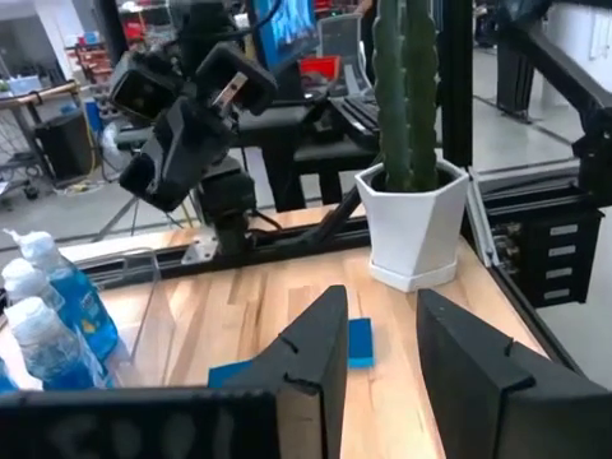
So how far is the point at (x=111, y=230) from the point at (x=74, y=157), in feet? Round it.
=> 4 feet.
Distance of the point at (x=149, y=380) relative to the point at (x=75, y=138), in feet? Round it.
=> 13 feet.
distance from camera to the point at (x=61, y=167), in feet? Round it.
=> 13 feet.
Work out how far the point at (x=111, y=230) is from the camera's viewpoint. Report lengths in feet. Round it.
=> 10 feet.
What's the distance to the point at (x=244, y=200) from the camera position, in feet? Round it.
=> 2 feet.
